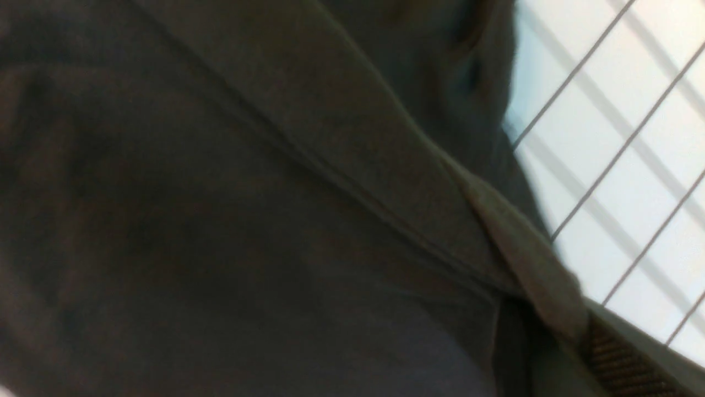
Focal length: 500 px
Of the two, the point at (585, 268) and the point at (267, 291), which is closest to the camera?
The point at (267, 291).

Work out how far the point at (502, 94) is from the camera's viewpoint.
24.2 cm.

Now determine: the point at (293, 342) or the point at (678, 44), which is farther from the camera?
The point at (678, 44).

